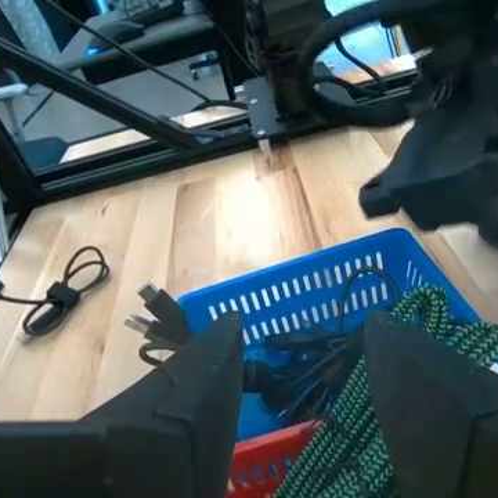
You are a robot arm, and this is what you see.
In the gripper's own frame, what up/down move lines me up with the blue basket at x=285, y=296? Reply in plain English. The up/down move of the end effector in its own frame that lines it up with the blue basket at x=285, y=296 is 0.073 meters down.
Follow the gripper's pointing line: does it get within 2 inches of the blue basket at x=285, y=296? No.
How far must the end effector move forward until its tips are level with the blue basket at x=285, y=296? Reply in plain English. Counting only the direction the gripper points, the blue basket at x=285, y=296 is ahead of the jaw tips by 0.165 meters.
